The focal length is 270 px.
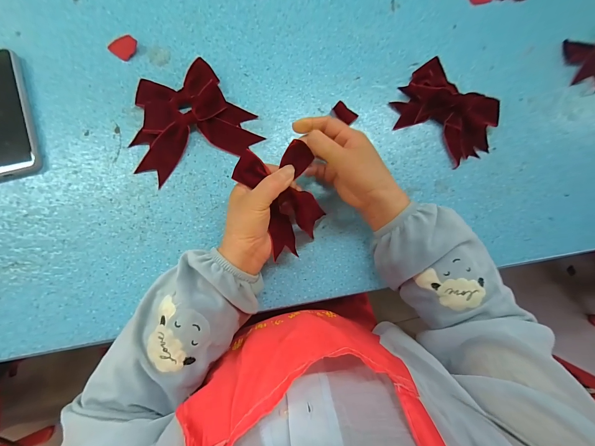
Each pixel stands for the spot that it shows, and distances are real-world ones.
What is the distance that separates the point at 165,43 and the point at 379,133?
32.5cm

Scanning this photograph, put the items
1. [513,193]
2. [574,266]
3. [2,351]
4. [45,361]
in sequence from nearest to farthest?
1. [2,351]
2. [513,193]
3. [45,361]
4. [574,266]

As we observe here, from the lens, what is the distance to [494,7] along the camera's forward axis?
1.401 ft

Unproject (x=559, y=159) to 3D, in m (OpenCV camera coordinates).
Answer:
(0.385, -0.093, 0.404)

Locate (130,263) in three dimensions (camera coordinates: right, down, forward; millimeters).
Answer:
(-212, 52, 341)

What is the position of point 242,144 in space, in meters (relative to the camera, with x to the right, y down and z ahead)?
(-0.076, -0.107, 0.372)

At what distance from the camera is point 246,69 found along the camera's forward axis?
0.386 meters

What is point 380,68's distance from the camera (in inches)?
15.87

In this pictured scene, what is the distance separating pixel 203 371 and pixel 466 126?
0.450 metres

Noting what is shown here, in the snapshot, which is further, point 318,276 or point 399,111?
point 399,111

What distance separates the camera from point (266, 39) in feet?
1.291

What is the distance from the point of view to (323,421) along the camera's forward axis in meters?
0.201

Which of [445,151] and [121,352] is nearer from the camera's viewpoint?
[121,352]

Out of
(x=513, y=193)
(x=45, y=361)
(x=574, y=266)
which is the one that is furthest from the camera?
(x=574, y=266)

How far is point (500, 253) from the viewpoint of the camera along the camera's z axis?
0.379m

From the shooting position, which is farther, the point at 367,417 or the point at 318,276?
the point at 318,276

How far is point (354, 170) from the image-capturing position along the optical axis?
29.3 cm

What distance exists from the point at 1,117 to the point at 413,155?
540mm

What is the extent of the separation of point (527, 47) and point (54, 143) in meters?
0.693

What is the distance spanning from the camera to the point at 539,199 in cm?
39.8

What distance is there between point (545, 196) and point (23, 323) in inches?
27.93

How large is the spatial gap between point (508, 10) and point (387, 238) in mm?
431

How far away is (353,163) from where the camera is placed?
0.293 metres
